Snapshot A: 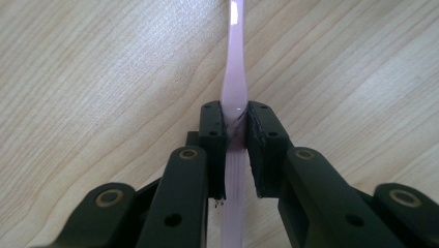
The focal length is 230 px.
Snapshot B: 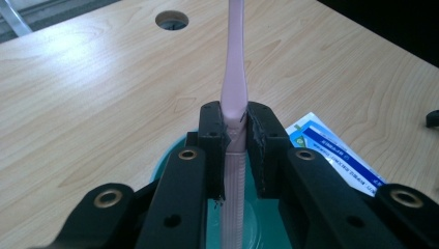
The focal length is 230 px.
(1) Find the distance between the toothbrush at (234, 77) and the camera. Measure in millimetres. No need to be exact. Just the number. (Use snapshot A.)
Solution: 96
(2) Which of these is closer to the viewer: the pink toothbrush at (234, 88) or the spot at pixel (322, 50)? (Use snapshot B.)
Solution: pink toothbrush at (234, 88)
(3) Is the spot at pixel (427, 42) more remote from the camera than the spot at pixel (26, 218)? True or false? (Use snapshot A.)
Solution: false
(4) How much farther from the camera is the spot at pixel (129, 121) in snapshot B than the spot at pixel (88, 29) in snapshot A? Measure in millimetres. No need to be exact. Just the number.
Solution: 119
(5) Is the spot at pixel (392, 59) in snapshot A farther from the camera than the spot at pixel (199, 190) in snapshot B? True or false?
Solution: true
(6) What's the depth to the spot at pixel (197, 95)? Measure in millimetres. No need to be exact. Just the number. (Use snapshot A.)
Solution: 131
